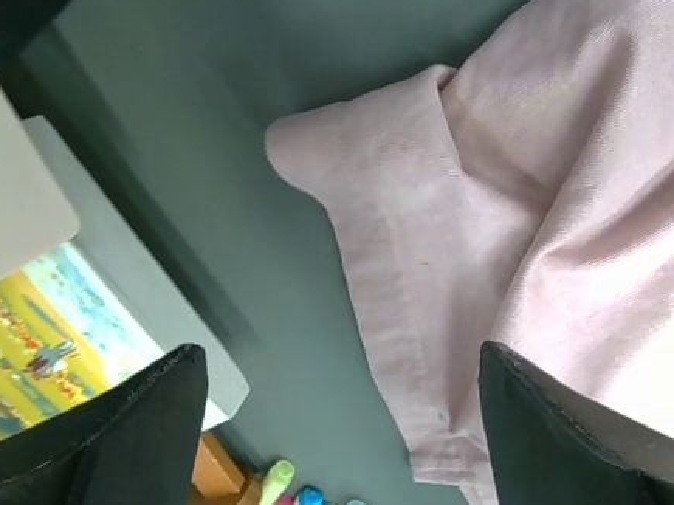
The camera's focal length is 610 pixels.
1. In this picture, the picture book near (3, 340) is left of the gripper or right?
For the picture book near (3, 340), it's left.
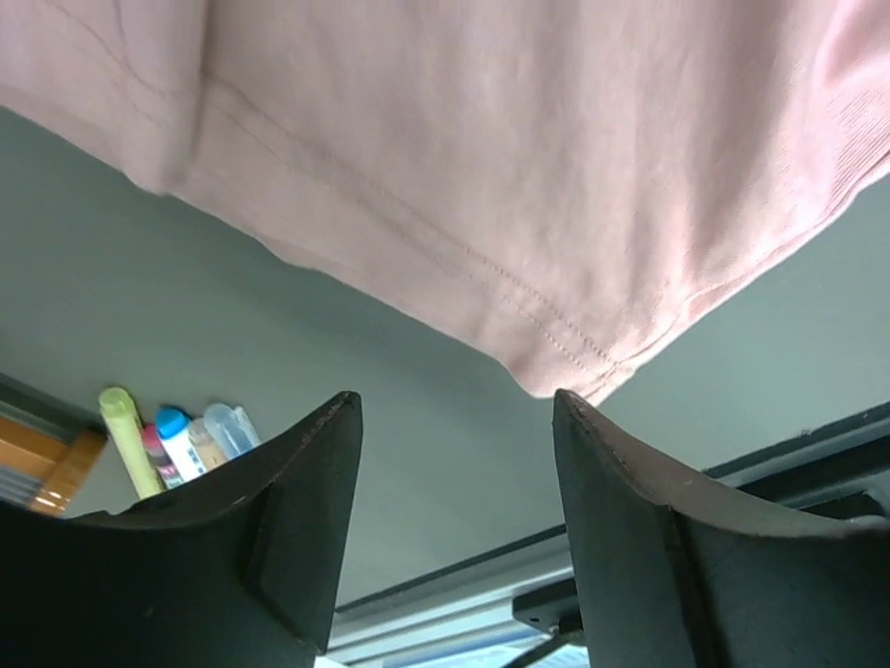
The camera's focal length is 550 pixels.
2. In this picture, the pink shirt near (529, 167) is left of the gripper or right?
For the pink shirt near (529, 167), it's right.
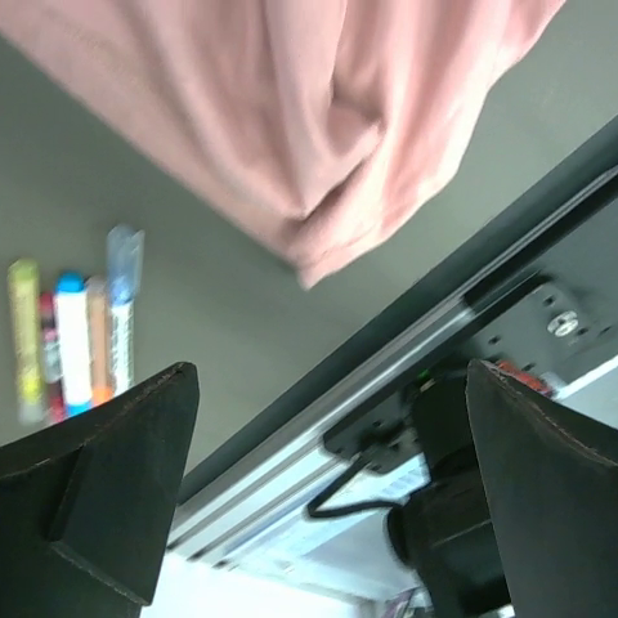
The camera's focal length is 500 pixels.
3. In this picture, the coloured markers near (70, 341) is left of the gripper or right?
For the coloured markers near (70, 341), it's left.
